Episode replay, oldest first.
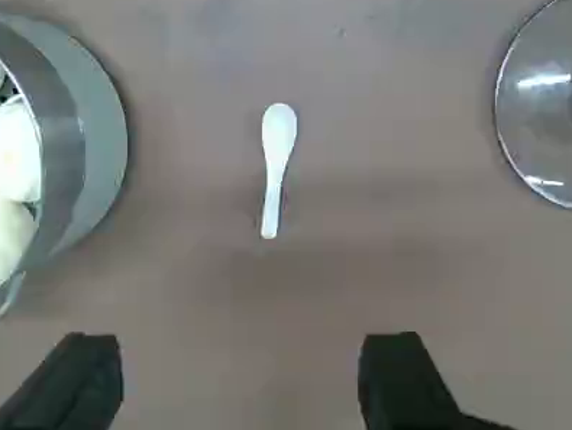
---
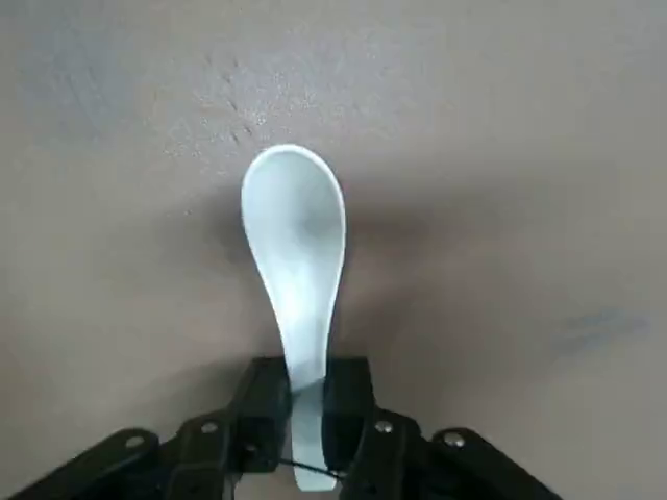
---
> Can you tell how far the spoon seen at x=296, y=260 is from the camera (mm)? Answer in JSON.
{"result_mm": 146}
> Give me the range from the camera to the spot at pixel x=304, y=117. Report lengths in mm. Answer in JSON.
{"result_mm": 146}
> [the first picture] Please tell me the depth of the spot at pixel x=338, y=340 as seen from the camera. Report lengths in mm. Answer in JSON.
{"result_mm": 639}
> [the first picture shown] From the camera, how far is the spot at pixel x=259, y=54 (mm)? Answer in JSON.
{"result_mm": 565}
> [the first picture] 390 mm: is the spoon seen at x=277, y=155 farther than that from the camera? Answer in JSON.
{"result": true}
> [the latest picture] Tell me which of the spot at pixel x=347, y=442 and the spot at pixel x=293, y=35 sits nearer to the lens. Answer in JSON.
{"result": "spot at pixel x=347, y=442"}
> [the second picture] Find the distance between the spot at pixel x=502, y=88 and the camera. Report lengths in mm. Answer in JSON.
{"result_mm": 145}
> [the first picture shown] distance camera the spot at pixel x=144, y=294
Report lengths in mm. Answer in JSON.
{"result_mm": 630}
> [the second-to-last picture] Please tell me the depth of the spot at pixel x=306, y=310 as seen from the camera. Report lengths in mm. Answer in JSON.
{"result_mm": 631}
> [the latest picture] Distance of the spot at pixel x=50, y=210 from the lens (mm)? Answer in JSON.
{"result_mm": 150}
